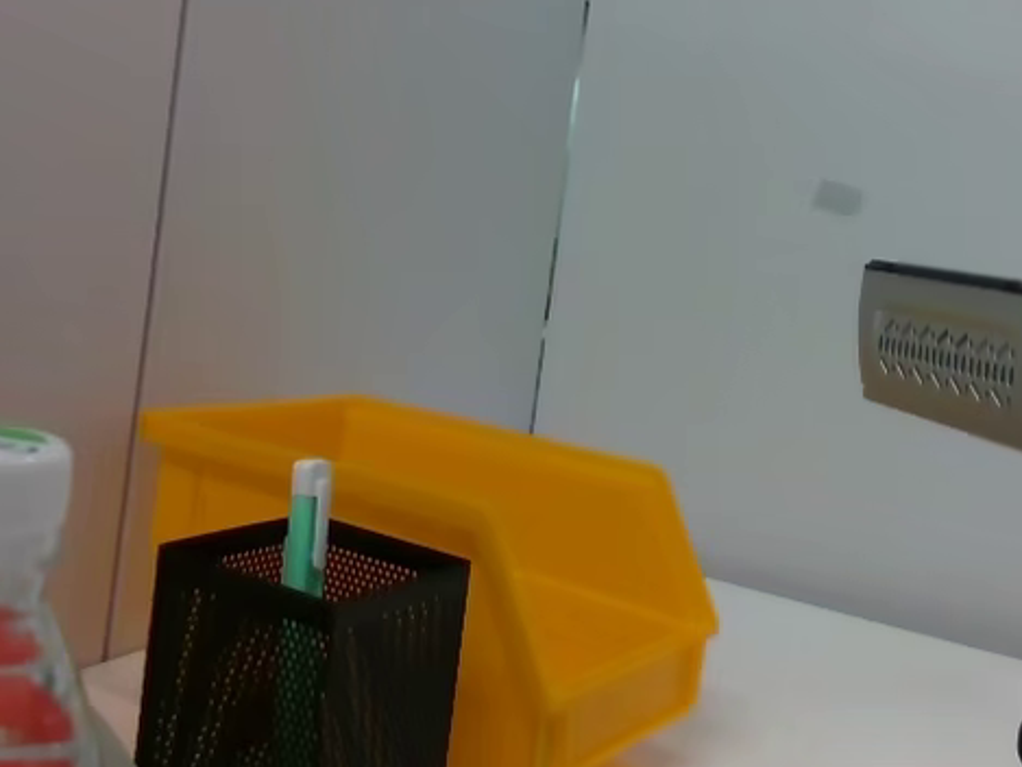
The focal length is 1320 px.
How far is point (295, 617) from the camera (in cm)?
38.4
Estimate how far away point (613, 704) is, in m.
0.498
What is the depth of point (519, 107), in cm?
87.2
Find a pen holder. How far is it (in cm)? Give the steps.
Position in the image: (271, 676)
Opposite edges: (149, 647), (460, 647)
Apparent size = 460 - 149 = 311 px
Real size ≈ 9.7 cm
Depth = focal length · real size / apparent size = 1320 · 9.7 / 311 = 41.2 cm
